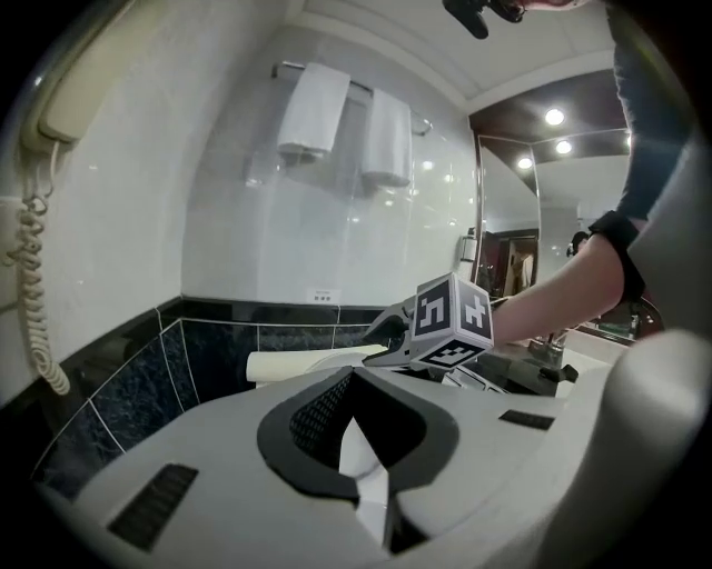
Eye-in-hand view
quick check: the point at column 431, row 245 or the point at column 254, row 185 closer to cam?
The point at column 254, row 185.
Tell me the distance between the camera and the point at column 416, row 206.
58.1 centimeters.
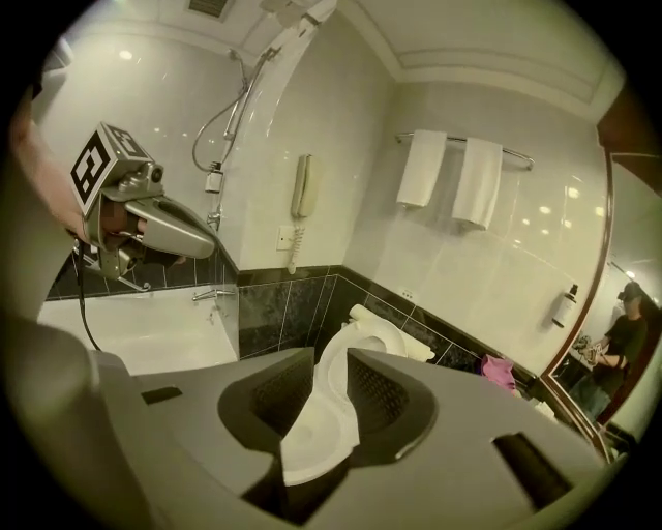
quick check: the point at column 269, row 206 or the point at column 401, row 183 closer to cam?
The point at column 269, row 206.
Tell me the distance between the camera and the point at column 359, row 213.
82.0 centimeters.
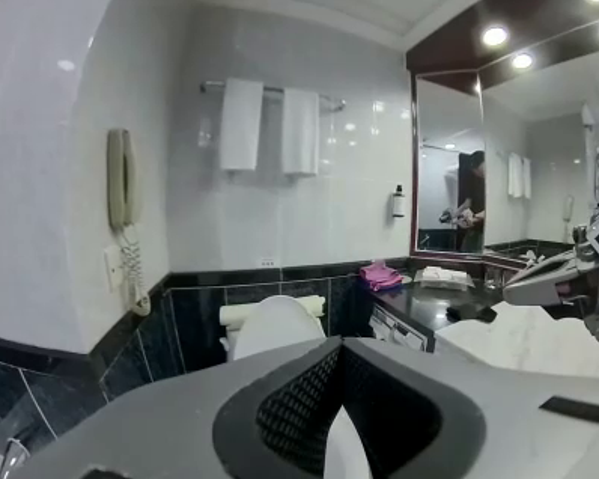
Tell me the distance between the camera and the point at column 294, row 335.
82.7 centimeters.
